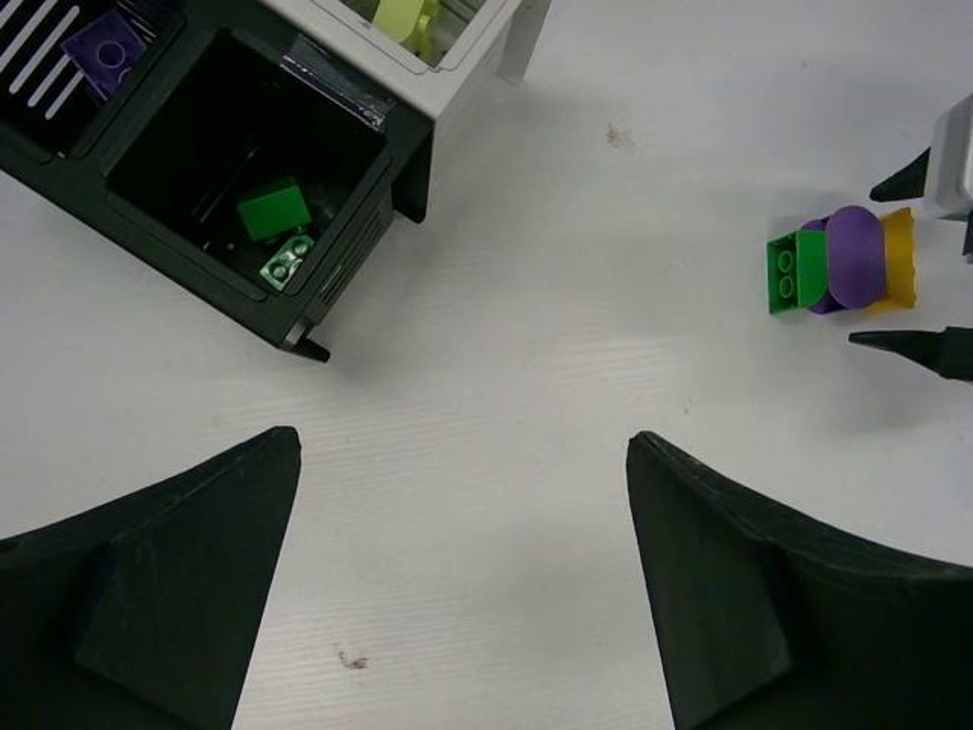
(1) I need the purple lego at x=107, y=49 at the green brick at x=275, y=209. Do I move it left or right in the picture?
Solution: right
(2) Regarding the picture, is the green brick at x=275, y=209 down or up from the purple lego at x=107, y=49?
Solution: down
(3) Is the green brick at x=275, y=209 narrow enough for the jaws at an opening of 52 mm? Reply YES or NO.
Solution: YES
